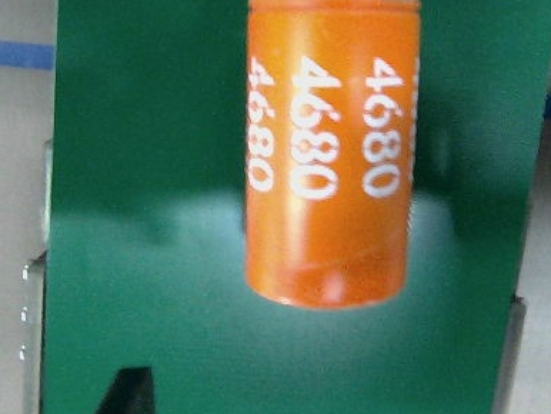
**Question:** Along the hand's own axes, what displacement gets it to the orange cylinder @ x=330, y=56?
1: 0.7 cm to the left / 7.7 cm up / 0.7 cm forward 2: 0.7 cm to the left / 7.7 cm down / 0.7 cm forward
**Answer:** 1

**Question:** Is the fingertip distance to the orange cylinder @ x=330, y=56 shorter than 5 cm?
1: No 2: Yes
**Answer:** 1

